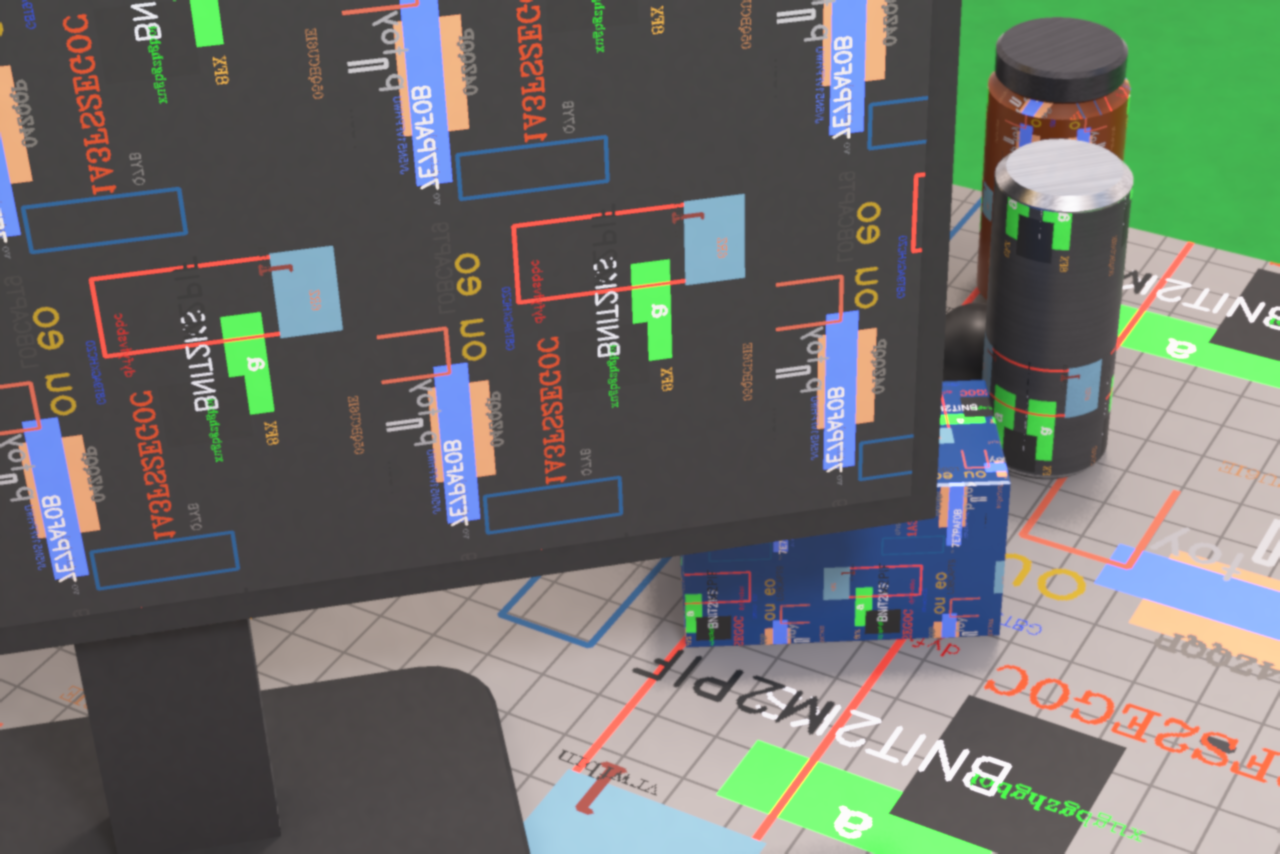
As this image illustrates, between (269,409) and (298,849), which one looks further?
(298,849)

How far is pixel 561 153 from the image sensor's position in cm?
71.2

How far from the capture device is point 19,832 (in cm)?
85.9

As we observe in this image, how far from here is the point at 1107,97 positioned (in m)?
1.06

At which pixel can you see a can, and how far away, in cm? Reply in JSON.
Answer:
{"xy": [1055, 303], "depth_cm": 97.0}

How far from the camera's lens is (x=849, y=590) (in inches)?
36.56

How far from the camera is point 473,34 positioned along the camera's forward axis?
2.249 ft

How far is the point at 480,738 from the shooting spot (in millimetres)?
891

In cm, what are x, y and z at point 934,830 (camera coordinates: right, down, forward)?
(10.2, 14.0, 86.1)

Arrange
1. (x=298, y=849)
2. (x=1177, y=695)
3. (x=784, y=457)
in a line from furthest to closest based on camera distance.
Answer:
(x=1177, y=695) > (x=298, y=849) > (x=784, y=457)

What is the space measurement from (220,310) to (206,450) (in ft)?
0.16

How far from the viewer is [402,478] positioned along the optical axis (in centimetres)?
76.6

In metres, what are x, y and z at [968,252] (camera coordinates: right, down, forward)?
(0.154, -0.082, 1.170)

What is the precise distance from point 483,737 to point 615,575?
0.11m

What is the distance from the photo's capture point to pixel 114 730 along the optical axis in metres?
0.81

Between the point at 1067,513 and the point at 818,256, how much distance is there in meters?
0.29

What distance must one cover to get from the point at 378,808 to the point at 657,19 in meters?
0.31

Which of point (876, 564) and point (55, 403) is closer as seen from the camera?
point (55, 403)
